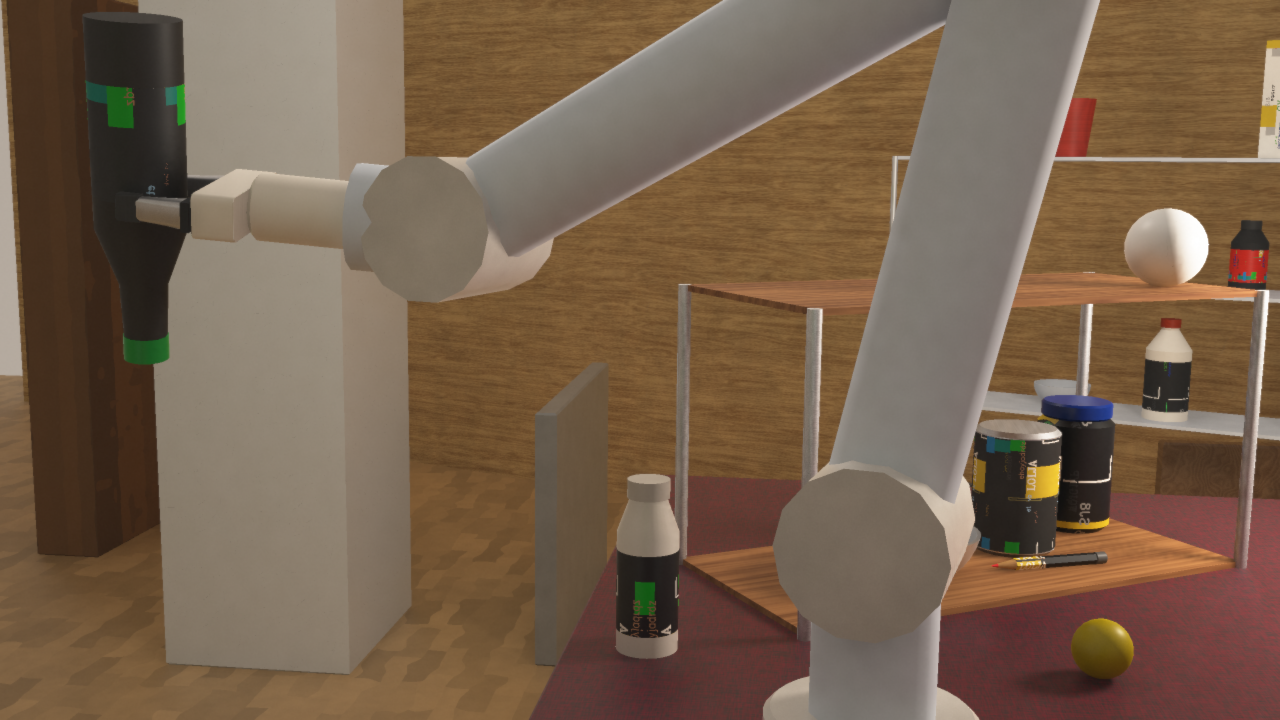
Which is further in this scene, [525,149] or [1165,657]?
[1165,657]

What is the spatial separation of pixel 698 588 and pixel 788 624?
0.366 feet

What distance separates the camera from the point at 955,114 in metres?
0.65

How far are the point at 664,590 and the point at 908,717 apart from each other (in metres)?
0.24

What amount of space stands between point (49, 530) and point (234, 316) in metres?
1.22

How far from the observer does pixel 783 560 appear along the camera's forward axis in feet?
2.28

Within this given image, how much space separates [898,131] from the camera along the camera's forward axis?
347.6 centimetres

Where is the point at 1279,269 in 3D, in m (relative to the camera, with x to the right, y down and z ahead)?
(1.491, -0.211, 3.060)

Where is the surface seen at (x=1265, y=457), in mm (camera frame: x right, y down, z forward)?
(1075, 168, 2256)

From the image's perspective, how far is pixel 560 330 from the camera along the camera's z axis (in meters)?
4.09

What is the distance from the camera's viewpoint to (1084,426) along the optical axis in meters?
1.20

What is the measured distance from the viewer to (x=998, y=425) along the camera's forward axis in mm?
1160

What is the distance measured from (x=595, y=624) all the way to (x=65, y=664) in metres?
2.03

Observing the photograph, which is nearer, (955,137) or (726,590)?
(955,137)

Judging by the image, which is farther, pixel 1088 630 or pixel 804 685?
pixel 1088 630

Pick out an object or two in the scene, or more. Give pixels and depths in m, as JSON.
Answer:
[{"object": "ball", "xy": [1166, 247], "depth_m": 1.093}, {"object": "can", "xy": [1016, 487], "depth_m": 1.128}]

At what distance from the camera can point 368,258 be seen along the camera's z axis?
84.2 cm

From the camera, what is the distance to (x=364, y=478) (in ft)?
8.65
